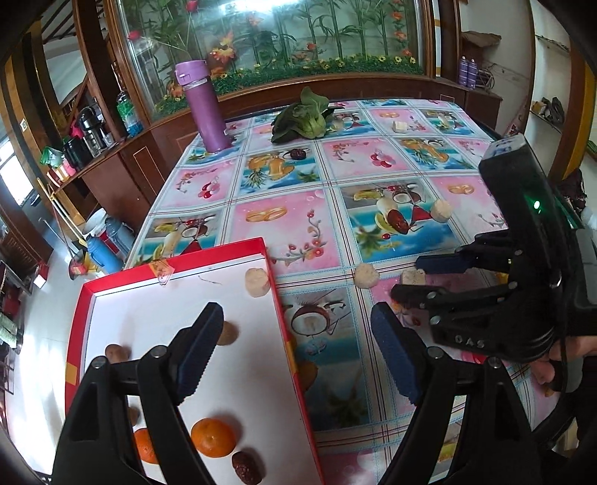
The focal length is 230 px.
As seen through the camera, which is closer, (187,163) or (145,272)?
(145,272)

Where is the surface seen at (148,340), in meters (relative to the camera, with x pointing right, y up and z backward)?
(-0.150, -0.097, -0.184)

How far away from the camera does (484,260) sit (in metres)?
0.145

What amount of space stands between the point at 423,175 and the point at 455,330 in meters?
0.275

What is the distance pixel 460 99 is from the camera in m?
0.959

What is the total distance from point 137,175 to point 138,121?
343 mm

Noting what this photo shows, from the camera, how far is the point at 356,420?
13.2 cm

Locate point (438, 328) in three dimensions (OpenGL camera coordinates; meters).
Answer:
(0.086, -0.050, -0.113)

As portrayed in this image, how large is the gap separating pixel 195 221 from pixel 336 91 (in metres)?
1.175

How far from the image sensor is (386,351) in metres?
0.091

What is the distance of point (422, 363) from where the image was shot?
67 millimetres

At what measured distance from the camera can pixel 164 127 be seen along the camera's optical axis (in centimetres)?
106.7

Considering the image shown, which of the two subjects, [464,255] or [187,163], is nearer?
[464,255]

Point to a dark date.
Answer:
(246,472)

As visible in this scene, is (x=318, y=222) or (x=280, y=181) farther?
(x=280, y=181)

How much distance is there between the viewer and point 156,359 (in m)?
0.066

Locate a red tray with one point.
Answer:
(287, 336)

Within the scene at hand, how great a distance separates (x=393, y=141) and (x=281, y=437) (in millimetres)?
469

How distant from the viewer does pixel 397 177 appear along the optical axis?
1.000 ft
